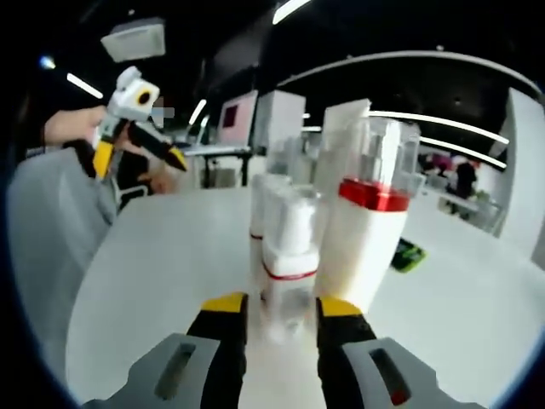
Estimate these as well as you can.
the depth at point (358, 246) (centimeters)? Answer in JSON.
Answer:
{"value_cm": 9.1}
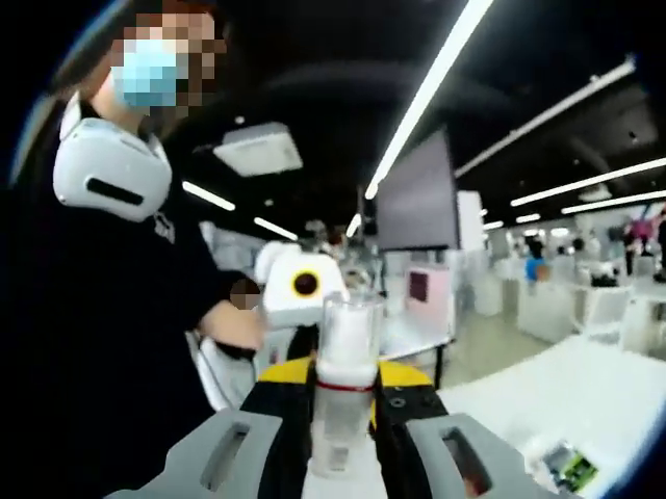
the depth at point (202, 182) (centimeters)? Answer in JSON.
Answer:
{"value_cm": 342.0}
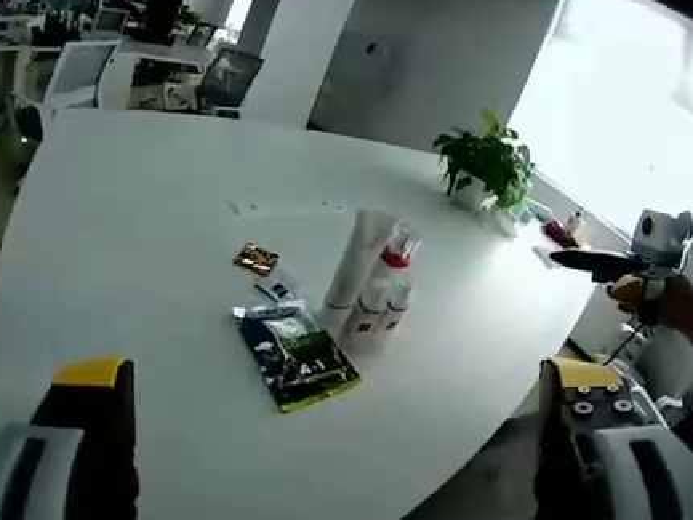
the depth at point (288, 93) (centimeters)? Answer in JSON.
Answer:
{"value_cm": 286.8}
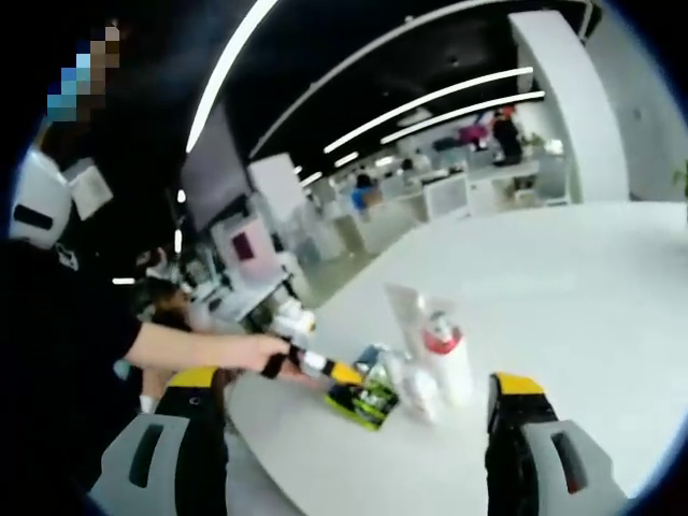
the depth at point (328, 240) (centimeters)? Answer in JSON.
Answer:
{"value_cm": 395.3}
